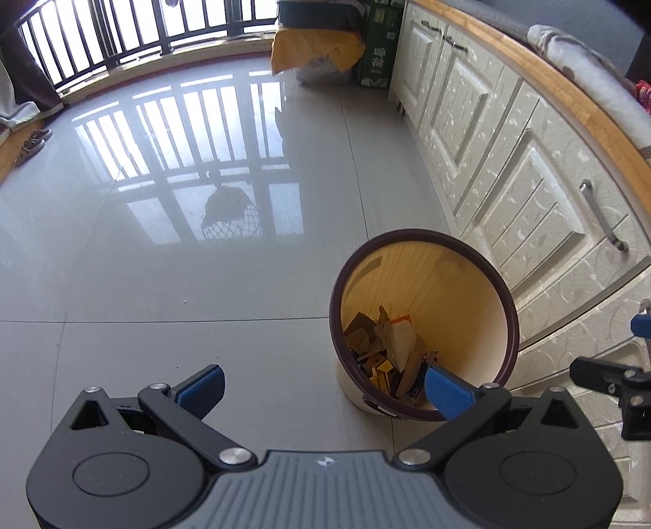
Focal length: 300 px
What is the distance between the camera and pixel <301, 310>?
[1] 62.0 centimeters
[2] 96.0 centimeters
[1]
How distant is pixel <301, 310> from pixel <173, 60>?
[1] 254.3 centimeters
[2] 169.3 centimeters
[2]
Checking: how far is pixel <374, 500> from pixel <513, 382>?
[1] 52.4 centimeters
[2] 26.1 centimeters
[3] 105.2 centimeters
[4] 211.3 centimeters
[1]
